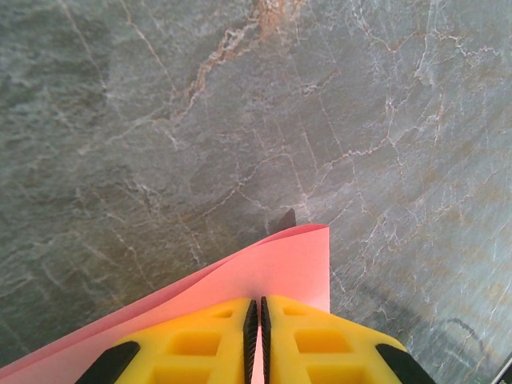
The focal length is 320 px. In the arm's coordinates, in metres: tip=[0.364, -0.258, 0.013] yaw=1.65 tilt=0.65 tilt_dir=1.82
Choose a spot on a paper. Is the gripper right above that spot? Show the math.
Paper: at (286, 264)
Where the gripper would land: (255, 308)
Error right in the picture: about 0.010 m
Error up in the picture: about 0.012 m
Picture right, in the arm's axes = (cos(yaw), sin(yaw)) = (cos(1.65), sin(1.65)) = (-0.079, 0.997)
Picture up, in the arm's axes = (-sin(yaw), cos(yaw)) = (-0.997, -0.079)
Move = error right * picture right + error up * picture up = 0.010 * (-0.079, 0.997) + 0.012 * (-0.997, -0.079) = (-0.013, 0.009) m
New position = tip + move = (0.364, -0.258) + (-0.013, 0.009) = (0.351, -0.249) m
Distance to move = sqrt((-0.013)^2 + 0.009^2) = 0.016 m
Lined up (within 0.02 m)? 0.016 < 0.02, so yes
